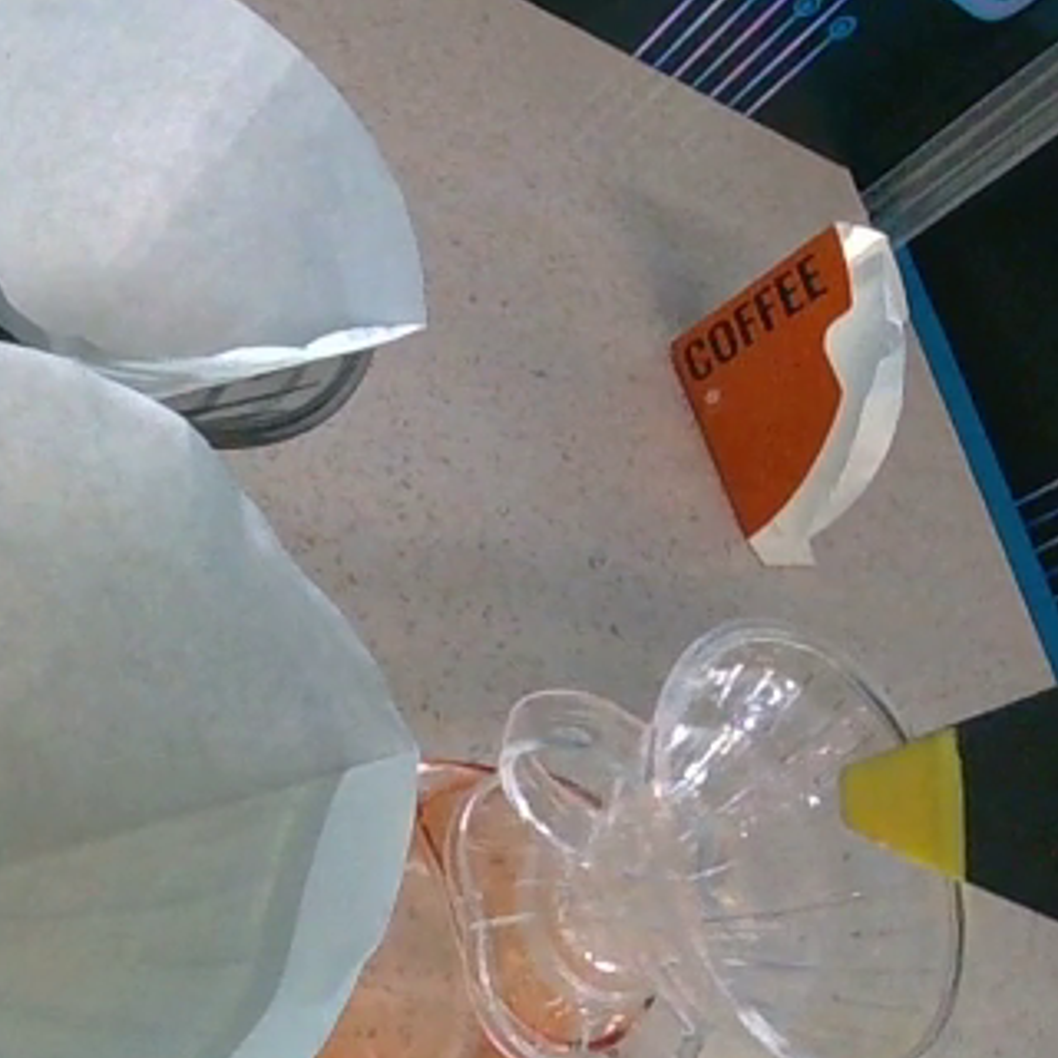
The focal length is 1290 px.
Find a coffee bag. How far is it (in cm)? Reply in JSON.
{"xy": [798, 375], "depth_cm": 61.4}
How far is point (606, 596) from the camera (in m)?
0.55
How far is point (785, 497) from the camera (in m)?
0.62
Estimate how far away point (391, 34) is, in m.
0.65
